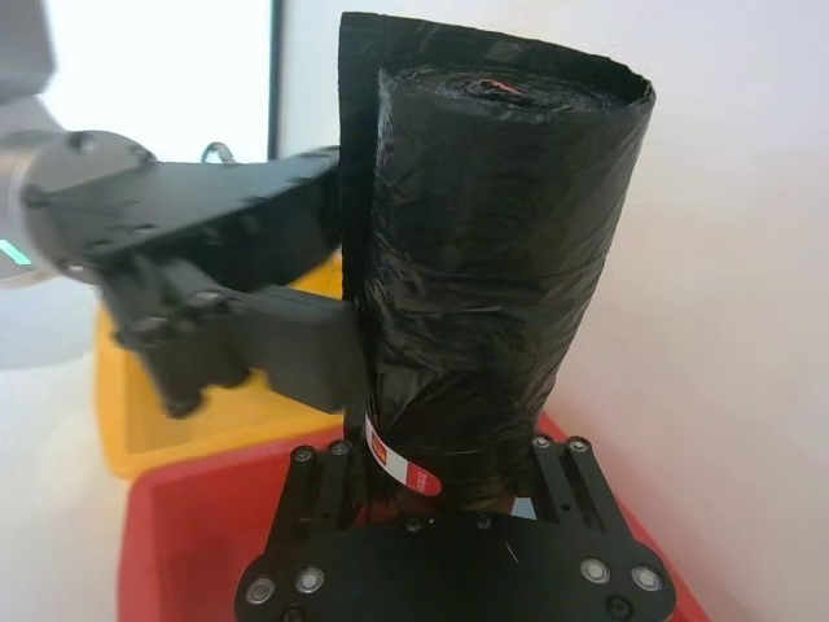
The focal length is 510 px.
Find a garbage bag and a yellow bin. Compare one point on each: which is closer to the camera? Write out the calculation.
Garbage bag: at (490, 145), depth: about 7.3 cm
Yellow bin: at (139, 446), depth: about 26.8 cm
Depths: 7.3 < 26.8
Closer to the camera: garbage bag
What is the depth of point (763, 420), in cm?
24.2
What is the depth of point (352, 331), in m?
0.11
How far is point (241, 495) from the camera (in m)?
0.28
